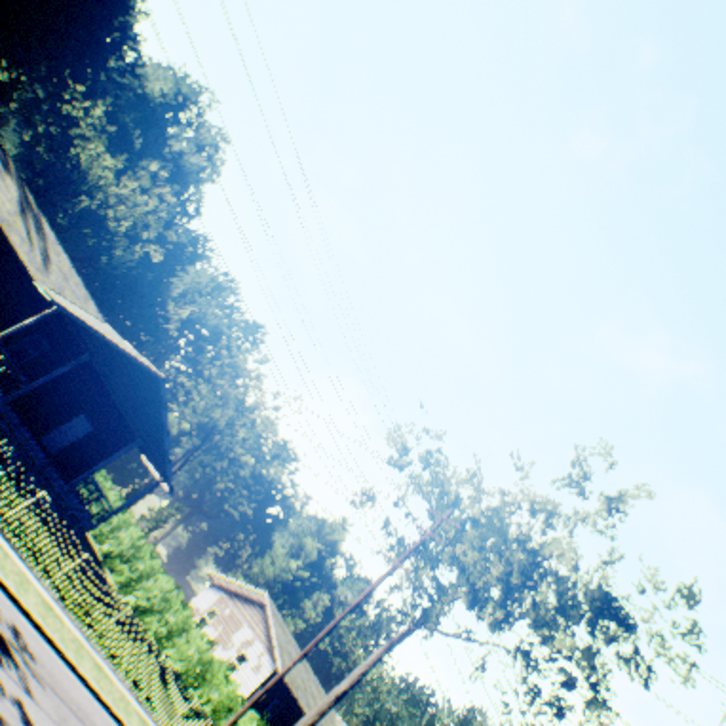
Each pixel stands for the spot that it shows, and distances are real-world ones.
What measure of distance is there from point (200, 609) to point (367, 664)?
71.8 feet

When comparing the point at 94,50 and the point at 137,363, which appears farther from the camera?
the point at 94,50

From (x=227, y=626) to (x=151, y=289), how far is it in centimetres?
4728

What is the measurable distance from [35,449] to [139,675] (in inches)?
436

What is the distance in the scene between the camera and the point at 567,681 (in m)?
29.7

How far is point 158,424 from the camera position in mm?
31258

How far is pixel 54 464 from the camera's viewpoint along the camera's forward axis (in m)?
31.8

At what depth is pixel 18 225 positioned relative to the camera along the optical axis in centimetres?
3008

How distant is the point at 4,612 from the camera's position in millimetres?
14041

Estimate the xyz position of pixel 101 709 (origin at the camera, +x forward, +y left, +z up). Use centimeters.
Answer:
(1690, 617, -816)

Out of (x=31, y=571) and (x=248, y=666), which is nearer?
(x=31, y=571)

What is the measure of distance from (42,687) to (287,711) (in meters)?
35.7

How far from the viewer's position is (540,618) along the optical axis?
106 ft

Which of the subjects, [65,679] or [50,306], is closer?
[65,679]

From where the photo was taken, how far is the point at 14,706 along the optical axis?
37.2 feet

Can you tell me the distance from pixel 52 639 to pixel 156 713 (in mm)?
8558

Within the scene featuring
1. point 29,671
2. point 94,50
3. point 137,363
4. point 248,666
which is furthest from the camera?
point 94,50

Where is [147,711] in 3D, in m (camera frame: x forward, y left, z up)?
(21.84, 6.59, -10.69)

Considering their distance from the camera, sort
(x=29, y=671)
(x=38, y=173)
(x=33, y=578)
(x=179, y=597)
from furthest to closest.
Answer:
1. (x=38, y=173)
2. (x=179, y=597)
3. (x=33, y=578)
4. (x=29, y=671)

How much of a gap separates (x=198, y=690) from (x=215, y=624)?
18.5 metres

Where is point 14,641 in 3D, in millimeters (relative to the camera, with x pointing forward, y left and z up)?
(13473, 6623, -5186)

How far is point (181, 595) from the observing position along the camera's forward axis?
34731 mm

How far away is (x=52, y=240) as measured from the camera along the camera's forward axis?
34.3m
